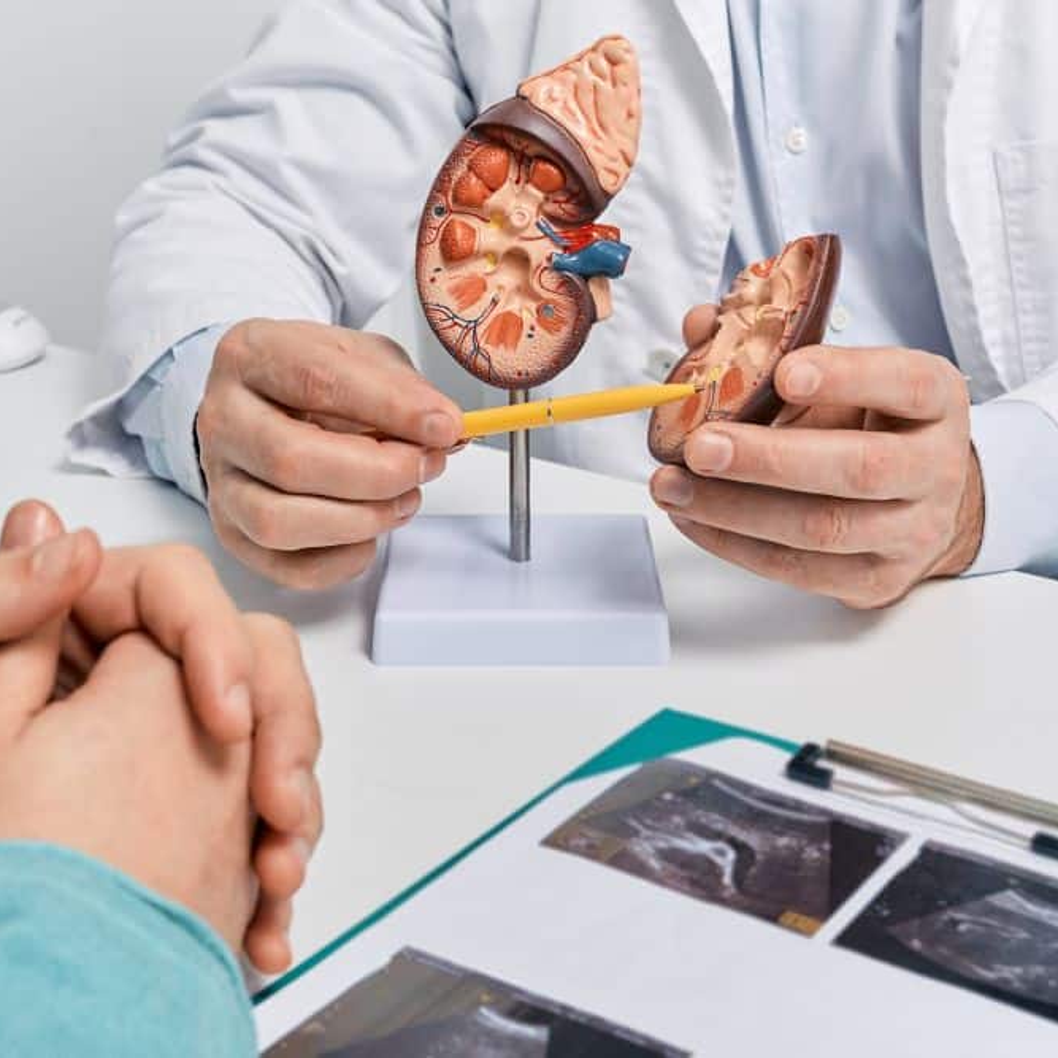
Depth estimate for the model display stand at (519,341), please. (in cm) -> 87.5 centimetres
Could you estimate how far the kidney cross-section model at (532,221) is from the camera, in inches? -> 34.1 inches
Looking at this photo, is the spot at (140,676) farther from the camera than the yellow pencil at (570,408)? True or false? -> false
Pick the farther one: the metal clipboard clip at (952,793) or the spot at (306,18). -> the spot at (306,18)
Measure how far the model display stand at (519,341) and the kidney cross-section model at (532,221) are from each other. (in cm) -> 4.1 centimetres
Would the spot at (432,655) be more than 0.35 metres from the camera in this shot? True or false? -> true
